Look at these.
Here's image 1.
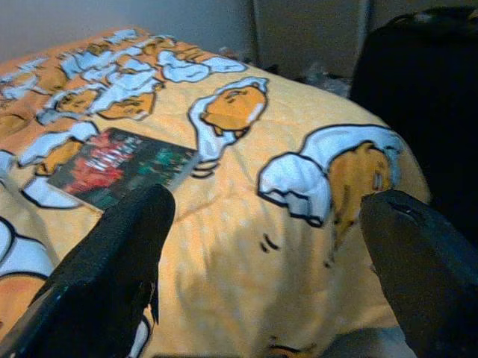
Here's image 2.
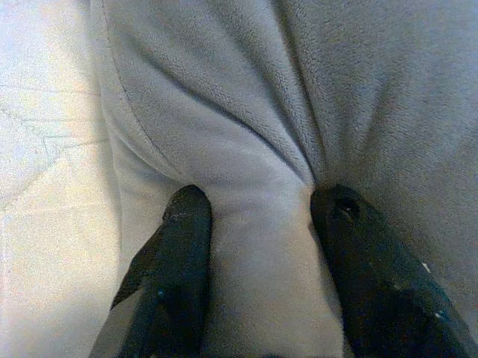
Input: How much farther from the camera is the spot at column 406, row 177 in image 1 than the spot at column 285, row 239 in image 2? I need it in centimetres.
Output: 51 cm
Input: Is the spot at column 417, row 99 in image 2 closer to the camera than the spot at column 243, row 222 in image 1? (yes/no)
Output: yes
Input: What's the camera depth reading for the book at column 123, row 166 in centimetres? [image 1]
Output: 47 cm
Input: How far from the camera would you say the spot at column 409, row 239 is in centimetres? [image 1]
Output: 8 cm
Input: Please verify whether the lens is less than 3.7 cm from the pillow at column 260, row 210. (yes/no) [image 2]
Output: no
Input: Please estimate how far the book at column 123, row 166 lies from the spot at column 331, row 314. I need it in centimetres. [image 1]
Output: 41 cm
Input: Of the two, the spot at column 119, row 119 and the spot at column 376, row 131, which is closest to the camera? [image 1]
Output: the spot at column 376, row 131
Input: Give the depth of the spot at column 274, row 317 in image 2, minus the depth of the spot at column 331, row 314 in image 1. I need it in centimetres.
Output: -44 cm
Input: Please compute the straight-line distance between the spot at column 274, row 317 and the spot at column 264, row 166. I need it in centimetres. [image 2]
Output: 4 cm
